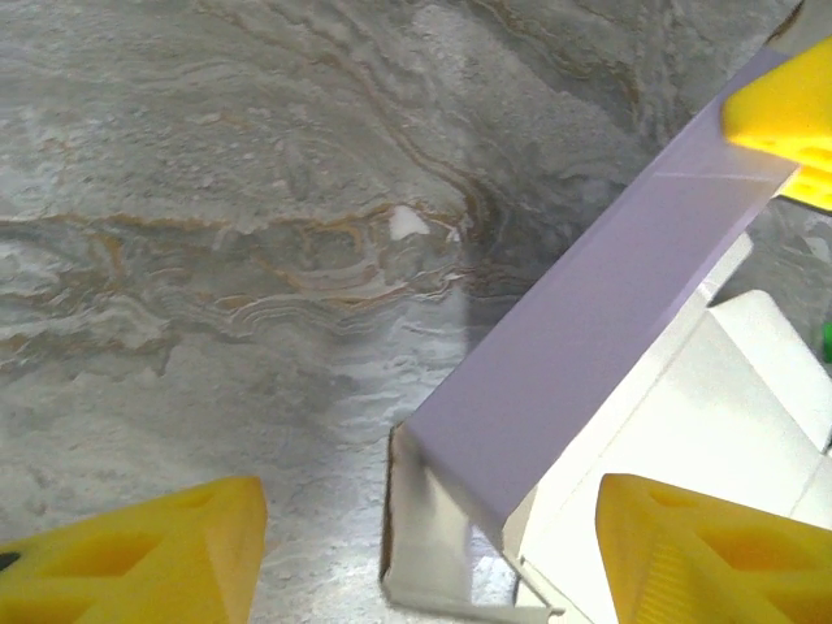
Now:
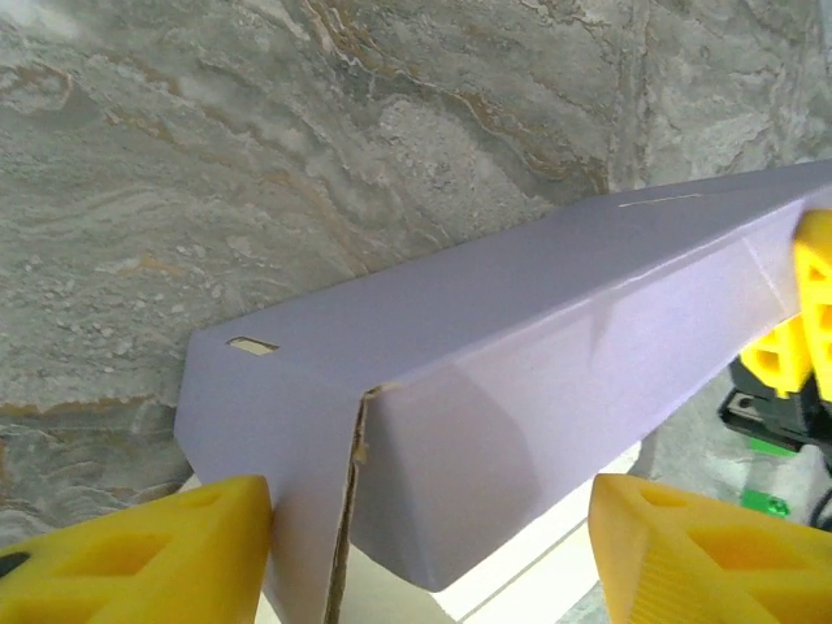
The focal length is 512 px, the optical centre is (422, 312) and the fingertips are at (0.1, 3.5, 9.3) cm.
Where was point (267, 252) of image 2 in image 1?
[320, 119]
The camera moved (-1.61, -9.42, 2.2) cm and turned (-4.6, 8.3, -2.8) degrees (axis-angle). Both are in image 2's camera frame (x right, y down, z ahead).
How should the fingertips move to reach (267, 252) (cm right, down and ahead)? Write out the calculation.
Match in image 1: (320, 119)
Lens distortion: small
Corrected for the turn = (320, 119) rotated by (4.6, -8.3, 2.8) degrees = (246, 54)
Parallax in y = 54 - 252 = -198 px
Pixels from centre = 54 - 312 = -258 px
Depth = (focal length * move down - pixels from centre * move ahead) / parallax = (512 * (-9.42) - (-258) * 2.2) / (-198) = (-4823.04 - (-567.6)) / (-198) = -4255.44 / (-198) = 21.5 cm
Right of the camera = (x - centre x) * depth / focal length = (267 - 422) * 21.5 / 512 = -6.5 cm
Down from the camera = (y - centre y) * depth / focal length = (252 - 312) * 21.5 / 512 = -2.5 cm
From the fingertips = (right, down, depth) - fingertips = (-6.5, -2.5, 21.5) - (0.1, 3.5, 9.3) = (-6.6, -6.0, 12.2) cm
Would closing now pinch that exact spot? no
